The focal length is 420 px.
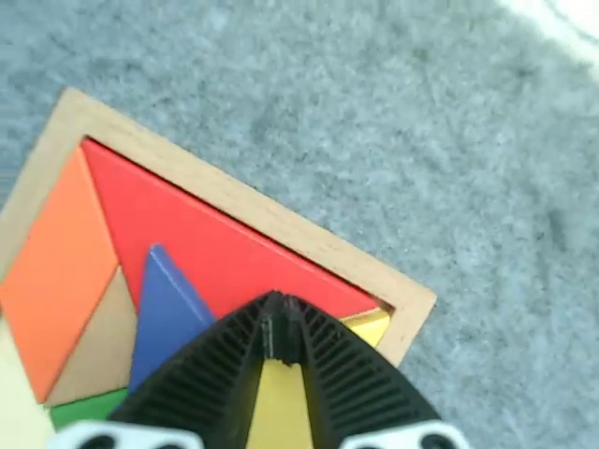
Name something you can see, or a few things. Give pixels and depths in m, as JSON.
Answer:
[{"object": "dark blue triangle", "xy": [169, 313], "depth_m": 0.112}]

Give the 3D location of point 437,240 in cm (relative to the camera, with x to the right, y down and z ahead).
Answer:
(4.0, 0.5, 13.2)

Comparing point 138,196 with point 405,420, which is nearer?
point 405,420

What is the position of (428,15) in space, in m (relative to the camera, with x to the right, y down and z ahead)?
(0.035, -0.063, 0.127)

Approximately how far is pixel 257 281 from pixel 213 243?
0.054 ft

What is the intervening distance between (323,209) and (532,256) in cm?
6.8

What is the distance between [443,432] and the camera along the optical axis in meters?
0.075

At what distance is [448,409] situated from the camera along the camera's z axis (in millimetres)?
136

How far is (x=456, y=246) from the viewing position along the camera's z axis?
0.436 feet

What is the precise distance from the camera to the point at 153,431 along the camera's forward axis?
0.073 m

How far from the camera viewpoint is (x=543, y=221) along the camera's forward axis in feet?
0.438

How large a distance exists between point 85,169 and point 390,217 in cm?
8.9

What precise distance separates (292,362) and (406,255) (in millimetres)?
48

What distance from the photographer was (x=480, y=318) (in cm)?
13.5

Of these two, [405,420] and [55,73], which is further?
[55,73]

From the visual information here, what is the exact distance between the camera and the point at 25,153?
0.124 m

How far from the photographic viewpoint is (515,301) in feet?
0.443
